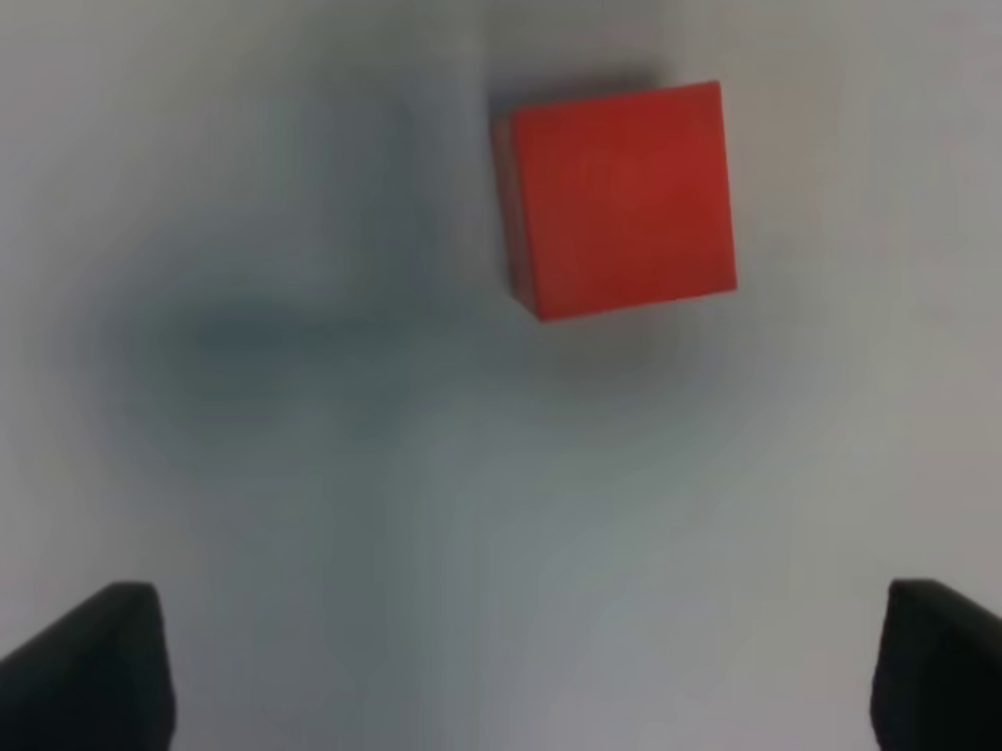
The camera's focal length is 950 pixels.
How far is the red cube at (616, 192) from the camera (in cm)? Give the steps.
True size ≈ 4.0 cm
Edge pixels: (603, 94), (632, 306)
Apparent size = √((632 - 603)² + (306 - 94)²) = 214 px
Depth = focal length × true size / apparent size = 950 × 4.0 / 214 = 17.8 cm
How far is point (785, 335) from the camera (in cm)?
22.7
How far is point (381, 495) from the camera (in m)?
0.222
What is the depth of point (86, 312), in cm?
20.9
